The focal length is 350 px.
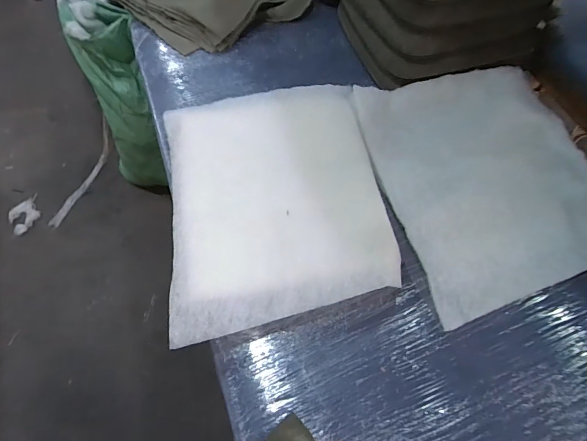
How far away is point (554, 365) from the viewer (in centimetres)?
61.7

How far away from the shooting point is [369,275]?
634mm

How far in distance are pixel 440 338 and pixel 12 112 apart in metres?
2.09

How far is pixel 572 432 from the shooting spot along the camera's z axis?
0.56 meters

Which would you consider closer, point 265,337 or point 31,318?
point 265,337

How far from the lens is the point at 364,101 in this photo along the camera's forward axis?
2.728 feet

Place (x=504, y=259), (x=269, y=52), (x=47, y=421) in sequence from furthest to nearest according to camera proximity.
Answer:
(x=47, y=421), (x=269, y=52), (x=504, y=259)

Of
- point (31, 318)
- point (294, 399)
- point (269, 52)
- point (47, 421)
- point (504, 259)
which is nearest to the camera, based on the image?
point (294, 399)

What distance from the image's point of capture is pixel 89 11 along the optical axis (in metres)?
1.12

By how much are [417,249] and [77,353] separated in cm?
123.7

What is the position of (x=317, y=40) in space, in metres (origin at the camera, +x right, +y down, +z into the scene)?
(0.075, -0.548, 1.064)

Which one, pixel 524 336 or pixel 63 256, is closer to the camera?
pixel 524 336

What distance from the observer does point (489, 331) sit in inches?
25.42

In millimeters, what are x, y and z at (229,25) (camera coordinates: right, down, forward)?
(-181, -559, 1012)

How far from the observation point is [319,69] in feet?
3.31

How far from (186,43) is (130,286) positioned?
89.6 cm

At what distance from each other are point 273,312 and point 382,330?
8.53 inches

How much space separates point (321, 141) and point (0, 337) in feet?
4.42

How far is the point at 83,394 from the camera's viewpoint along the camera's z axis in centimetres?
120.8

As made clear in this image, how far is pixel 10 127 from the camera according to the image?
1712 millimetres

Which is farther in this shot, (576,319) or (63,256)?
(63,256)

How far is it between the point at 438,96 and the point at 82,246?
1401 mm

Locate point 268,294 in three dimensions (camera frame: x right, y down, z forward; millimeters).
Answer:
(-43, 132, 618)
